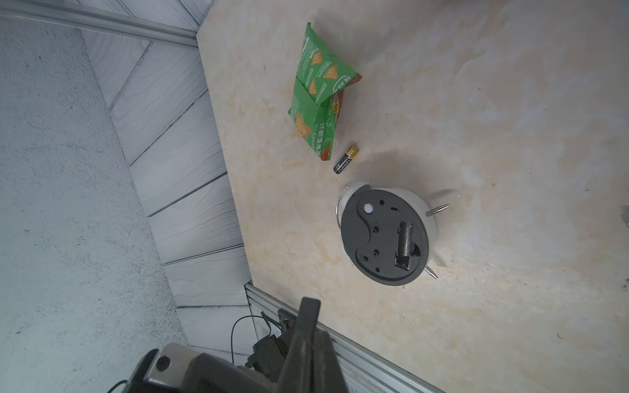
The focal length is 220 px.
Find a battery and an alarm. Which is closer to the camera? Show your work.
Battery: pixel (347, 159), depth: about 33.9 cm
Alarm: pixel (377, 238), depth: about 28.1 cm
Comparison: 28.1 < 33.9
Closer to the camera: alarm
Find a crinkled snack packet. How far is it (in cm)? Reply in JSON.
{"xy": [316, 98], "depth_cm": 29.2}
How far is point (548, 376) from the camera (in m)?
0.230
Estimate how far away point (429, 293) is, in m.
0.304
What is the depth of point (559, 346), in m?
0.218
